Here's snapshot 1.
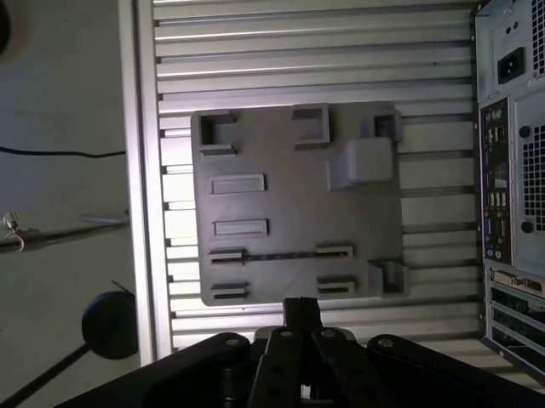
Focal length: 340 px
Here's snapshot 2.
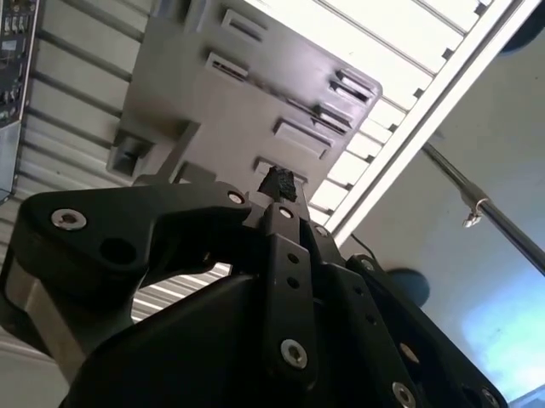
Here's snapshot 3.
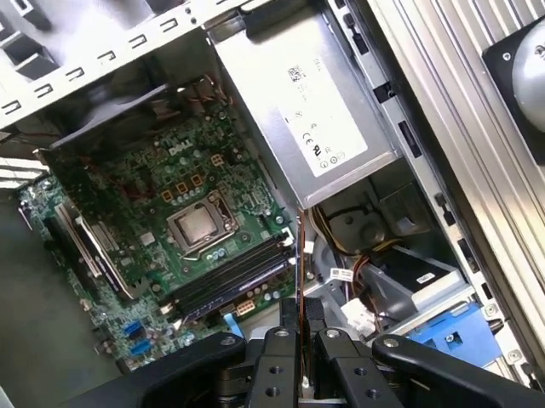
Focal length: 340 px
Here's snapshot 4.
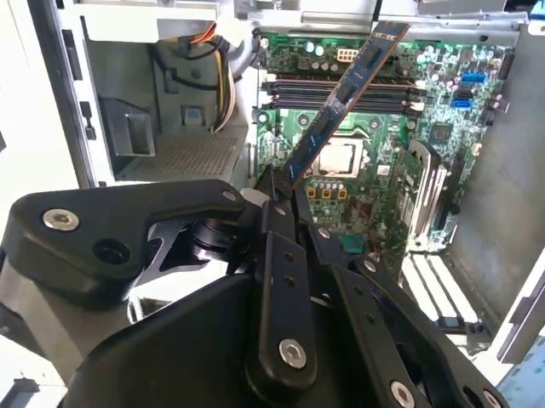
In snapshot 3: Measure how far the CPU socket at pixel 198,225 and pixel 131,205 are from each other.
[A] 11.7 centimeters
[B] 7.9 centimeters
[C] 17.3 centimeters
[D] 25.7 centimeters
B
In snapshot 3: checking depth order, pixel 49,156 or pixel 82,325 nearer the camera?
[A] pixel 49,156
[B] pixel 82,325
A
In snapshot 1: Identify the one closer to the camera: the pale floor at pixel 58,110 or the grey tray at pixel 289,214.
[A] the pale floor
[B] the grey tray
B
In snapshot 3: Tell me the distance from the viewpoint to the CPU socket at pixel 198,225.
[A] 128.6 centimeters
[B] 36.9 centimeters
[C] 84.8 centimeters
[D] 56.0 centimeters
B
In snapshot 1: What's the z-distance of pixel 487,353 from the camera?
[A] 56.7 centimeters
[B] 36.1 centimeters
B
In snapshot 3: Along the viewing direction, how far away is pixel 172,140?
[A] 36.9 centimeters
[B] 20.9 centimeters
A
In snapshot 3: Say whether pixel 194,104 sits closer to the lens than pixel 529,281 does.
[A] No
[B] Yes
B
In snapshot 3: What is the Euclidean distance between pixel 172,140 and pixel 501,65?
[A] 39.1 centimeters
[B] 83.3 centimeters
A
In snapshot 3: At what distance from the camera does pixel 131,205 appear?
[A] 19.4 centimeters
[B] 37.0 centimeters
B
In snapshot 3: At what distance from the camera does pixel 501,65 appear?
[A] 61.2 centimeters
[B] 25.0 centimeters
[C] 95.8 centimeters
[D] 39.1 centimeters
D
